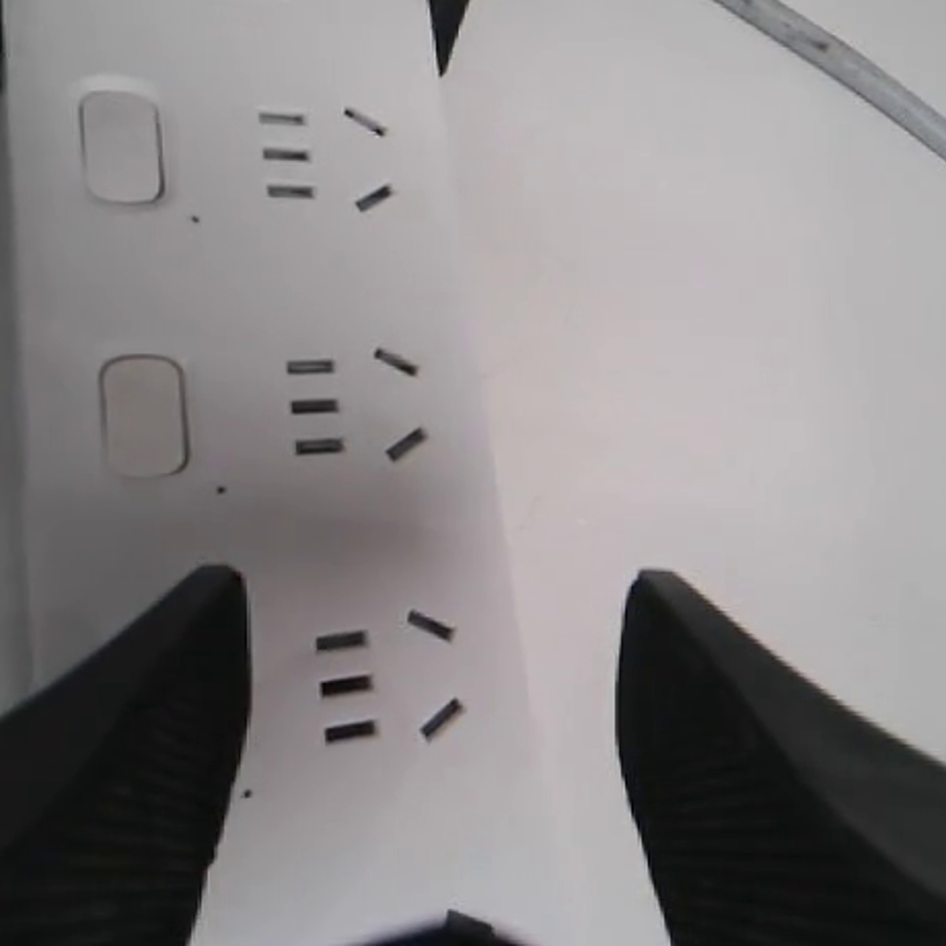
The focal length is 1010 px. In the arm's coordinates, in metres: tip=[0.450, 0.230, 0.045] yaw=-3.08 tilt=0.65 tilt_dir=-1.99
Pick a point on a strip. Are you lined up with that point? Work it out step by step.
Strip: pixel (903, 114)
Spot straight below the gripper: (362, 681)
Offset right in the image ≈ 0.151 m
Offset up in the image ≈ 0.138 m
Image right, in the arm's axes = (cos(yaw), sin(yaw)) = (cos(-3.08), sin(-3.08)) = (-0.998, -0.062)
Image up, in the arm's axes = (-sin(yaw), cos(yaw)) = (0.062, -0.998)
Move = offset right × image right + offset up × image up = 0.151 × (-0.998, -0.062) + 0.138 × (0.062, -0.998) = (-0.142, -0.147) m
Target = tip + move = (0.450, 0.230) + (-0.142, -0.147) = (0.308, 0.083) m
Distance to move = √((-0.142)² + (-0.147)²) = 0.204 m
Lined up (within 0.02 m)? 0.204 ≥ 0.02, so no
